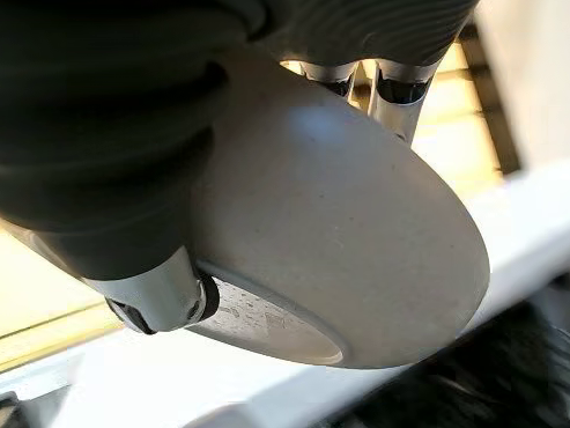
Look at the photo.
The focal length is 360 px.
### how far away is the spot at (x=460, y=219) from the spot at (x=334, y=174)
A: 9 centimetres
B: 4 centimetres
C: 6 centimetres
B

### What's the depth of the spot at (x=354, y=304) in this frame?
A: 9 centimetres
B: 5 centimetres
A

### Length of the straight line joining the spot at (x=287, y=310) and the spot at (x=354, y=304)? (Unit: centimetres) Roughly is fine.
2 centimetres

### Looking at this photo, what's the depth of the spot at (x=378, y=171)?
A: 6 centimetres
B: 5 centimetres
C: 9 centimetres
C

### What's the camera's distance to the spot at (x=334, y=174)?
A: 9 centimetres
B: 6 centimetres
A

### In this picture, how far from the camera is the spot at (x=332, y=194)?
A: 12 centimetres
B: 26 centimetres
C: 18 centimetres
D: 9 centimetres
D

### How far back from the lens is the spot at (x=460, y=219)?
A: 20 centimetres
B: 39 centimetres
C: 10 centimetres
C

